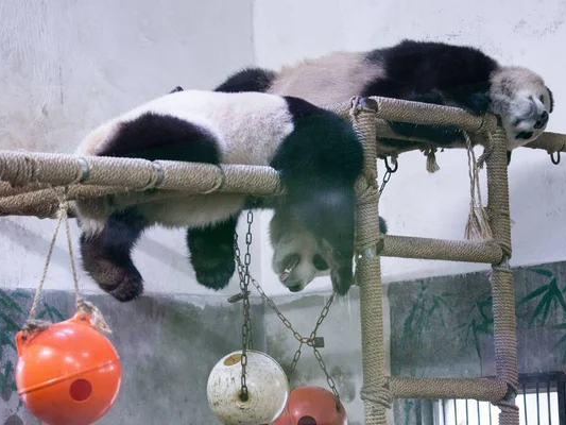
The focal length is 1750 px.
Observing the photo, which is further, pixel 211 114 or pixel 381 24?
pixel 381 24

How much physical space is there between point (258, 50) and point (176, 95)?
3321 millimetres

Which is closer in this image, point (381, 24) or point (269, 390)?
point (269, 390)

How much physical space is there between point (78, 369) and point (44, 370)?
7cm

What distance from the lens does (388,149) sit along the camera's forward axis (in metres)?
6.37

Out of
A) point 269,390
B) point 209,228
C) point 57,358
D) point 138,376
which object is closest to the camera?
point 57,358

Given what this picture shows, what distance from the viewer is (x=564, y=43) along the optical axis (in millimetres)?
6782

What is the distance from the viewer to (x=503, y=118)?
588 centimetres

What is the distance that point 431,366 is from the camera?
7.27m

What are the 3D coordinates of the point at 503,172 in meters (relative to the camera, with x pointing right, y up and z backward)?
(0.72, 0.13, -5.71)

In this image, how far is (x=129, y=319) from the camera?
738 cm

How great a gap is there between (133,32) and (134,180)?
3727 millimetres

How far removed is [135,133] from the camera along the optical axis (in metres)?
4.83

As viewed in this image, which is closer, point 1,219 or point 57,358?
point 57,358

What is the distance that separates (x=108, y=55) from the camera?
755 centimetres

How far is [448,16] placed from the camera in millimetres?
7566

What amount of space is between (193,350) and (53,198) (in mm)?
3149

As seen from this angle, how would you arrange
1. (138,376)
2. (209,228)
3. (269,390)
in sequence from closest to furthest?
1. (269,390)
2. (209,228)
3. (138,376)

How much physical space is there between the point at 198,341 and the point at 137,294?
2565 mm

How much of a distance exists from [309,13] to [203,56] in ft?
1.95

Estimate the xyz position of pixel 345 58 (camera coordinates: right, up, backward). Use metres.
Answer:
(0.24, 0.58, -6.66)

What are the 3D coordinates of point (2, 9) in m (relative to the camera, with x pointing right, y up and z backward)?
(-1.09, 0.79, -6.86)

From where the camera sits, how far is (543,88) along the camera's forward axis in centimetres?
629
